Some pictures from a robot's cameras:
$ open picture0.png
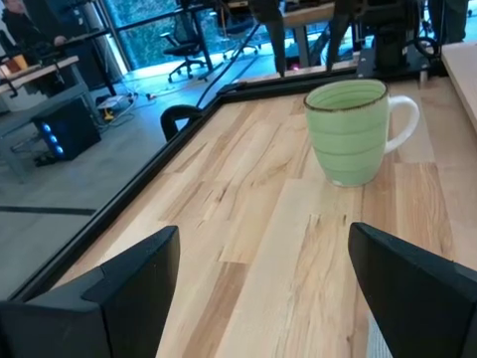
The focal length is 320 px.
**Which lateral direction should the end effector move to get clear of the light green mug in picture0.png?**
left

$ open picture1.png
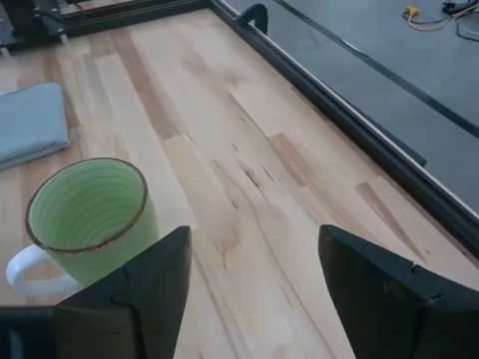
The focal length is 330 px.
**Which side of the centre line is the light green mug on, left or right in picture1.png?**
left

